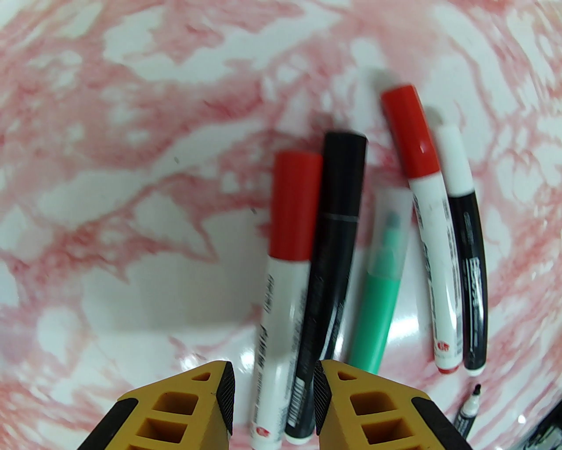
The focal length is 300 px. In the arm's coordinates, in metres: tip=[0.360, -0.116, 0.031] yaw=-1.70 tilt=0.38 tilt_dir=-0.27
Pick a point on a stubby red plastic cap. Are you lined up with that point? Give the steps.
Stubby red plastic cap: pixel (293, 204)
Where the gripper would land: (255, 342)
Offset right in the image ≈ 0.012 m
Offset up in the image ≈ 0.052 m
Image right, in the arm's axes = (cos(yaw), sin(yaw)) = (cos(-1.70), sin(-1.70)) = (-0.129, -0.992)
Image up, in the arm's axes = (-sin(yaw), cos(yaw)) = (0.992, -0.129)
Move = offset right × image right + offset up × image up = 0.012 × (-0.129, -0.992) + 0.052 × (0.992, -0.129) = (0.050, -0.019) m
Goal = tip + move = (0.360, -0.116) + (0.050, -0.019) = (0.410, -0.135) m
Distance to move = √(0.050² + (-0.019)²) = 0.053 m
Lined up (within 0.02 m)? 0.053 ≥ 0.02, so no
